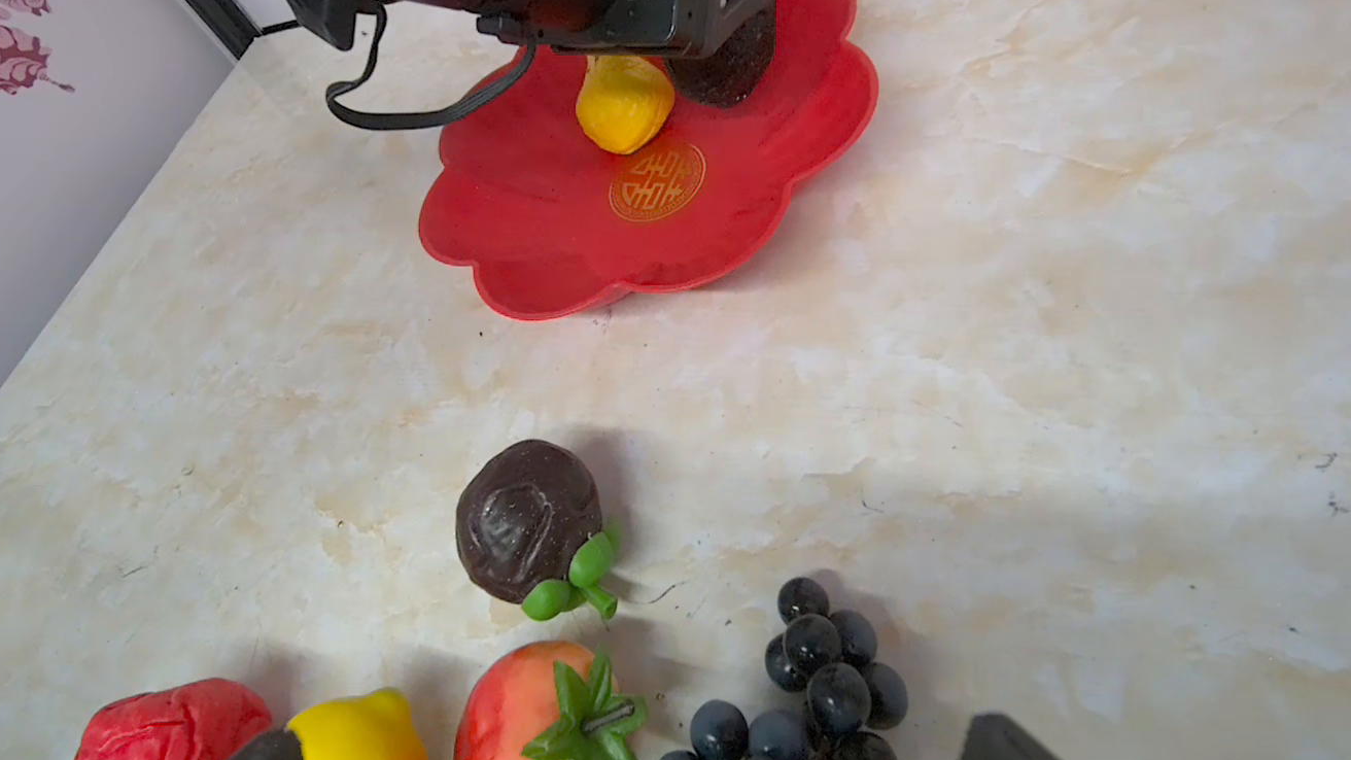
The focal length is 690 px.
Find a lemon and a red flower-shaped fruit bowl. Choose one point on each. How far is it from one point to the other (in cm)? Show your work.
Lemon: at (628, 91), depth ≈ 39.8 cm
Red flower-shaped fruit bowl: at (573, 223), depth ≈ 41.9 cm
Gap in the image plane ≈ 7.5 cm
Depth gap = 41.9 - 39.8 = 2.1 cm
Straight-line distance = √(gap in the image plane² + depth gap²) = √(7.5² + 2.1²) = 7.8 cm
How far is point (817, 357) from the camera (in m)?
0.315
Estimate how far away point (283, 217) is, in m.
0.551
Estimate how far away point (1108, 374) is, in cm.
26.5
